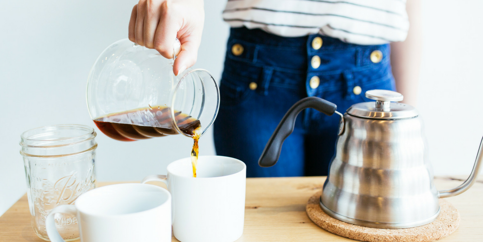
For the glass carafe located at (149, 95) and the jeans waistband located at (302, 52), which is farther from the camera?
The jeans waistband is further away.

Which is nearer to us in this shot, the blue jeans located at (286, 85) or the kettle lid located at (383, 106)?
The kettle lid, I think.

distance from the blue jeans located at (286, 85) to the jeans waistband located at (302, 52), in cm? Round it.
It's about 6 centimetres.

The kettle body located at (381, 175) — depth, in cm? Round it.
66 centimetres or so.

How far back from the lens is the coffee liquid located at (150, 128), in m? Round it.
It's roughly 0.65 metres from the lens.

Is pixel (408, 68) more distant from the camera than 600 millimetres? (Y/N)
Y

